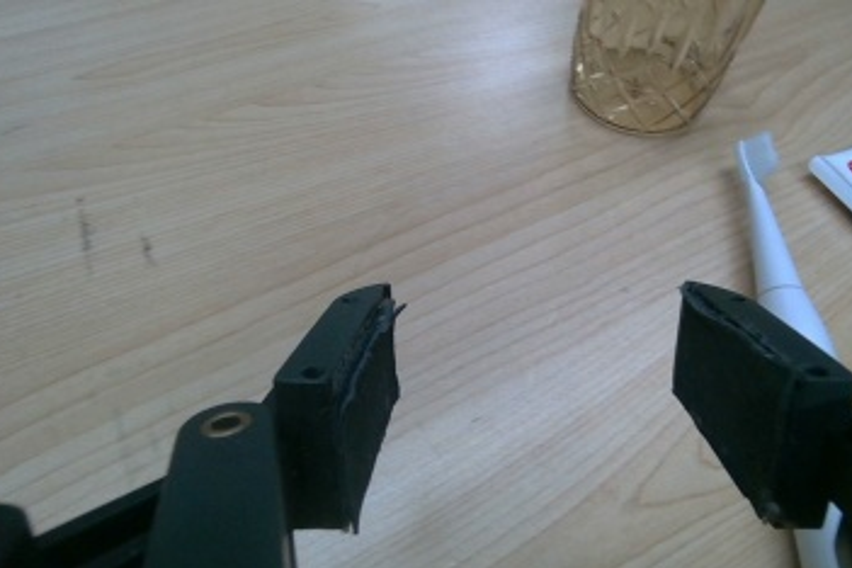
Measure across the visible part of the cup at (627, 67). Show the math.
Real size ≈ 6.9 cm
Edge pixels: (571, 67), (726, 67)
Size in the image = 726 − 571 = 155 px
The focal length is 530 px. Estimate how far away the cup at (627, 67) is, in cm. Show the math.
Distance from the camera = focal length × real size / size in the image = 530 × 6.9 / 155 = 23.6 cm
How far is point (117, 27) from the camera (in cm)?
27.4
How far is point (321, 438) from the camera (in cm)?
7.1
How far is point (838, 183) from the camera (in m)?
0.232
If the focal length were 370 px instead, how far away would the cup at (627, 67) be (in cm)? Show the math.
Distance from the camera = focal length × real size / size in the image = 370 × 6.9 / 155 = 16.5 cm
